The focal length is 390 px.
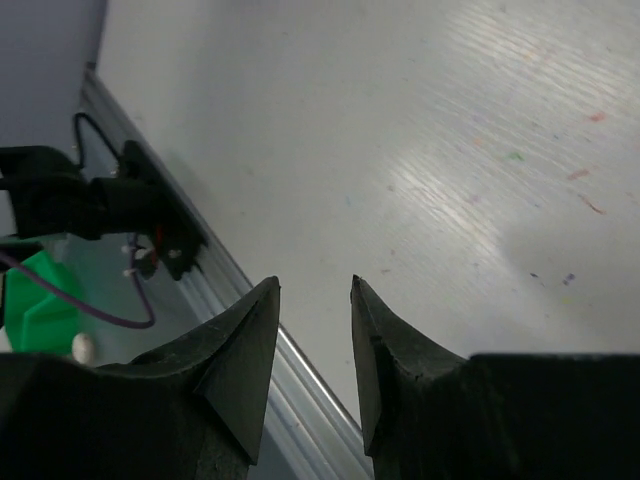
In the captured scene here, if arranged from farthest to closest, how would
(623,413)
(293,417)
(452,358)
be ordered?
(293,417)
(452,358)
(623,413)

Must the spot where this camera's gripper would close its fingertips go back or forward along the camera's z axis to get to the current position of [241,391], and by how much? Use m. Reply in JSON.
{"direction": "back", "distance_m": 0.055}

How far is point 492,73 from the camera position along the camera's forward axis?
0.21 meters

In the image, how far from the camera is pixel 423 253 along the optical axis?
0.25m

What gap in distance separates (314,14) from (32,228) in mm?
311

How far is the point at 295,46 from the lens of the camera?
0.31 metres

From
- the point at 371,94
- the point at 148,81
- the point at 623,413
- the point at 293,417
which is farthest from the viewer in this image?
the point at 148,81

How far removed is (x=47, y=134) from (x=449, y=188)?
0.67 m

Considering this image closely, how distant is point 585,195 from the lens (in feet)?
0.62

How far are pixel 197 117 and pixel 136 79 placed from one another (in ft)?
0.52

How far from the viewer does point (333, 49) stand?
0.933ft

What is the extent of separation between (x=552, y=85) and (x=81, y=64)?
654 millimetres

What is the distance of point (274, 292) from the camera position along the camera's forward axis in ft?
0.47

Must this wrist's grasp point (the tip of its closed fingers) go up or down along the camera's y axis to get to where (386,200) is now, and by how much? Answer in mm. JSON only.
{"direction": "up", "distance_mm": 44}

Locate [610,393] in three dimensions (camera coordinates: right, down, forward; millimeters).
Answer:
(24, 13, 32)

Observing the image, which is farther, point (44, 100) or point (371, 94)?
point (44, 100)

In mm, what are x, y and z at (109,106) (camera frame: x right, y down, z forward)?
(-310, -187, 552)

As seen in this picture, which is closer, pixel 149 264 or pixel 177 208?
pixel 177 208

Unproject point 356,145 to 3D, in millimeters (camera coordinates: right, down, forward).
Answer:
(20, -65, 277)

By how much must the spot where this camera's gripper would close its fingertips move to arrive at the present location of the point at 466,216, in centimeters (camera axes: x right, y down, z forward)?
(8.6, -3.1, 7.9)

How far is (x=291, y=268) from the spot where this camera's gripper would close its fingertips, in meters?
0.18

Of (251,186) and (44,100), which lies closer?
(251,186)

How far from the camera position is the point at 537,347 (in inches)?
8.19

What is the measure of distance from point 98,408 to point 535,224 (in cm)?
21.2

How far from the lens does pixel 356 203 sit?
0.922ft

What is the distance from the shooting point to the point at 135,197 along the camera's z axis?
42.4cm

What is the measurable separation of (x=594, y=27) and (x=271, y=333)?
201 mm
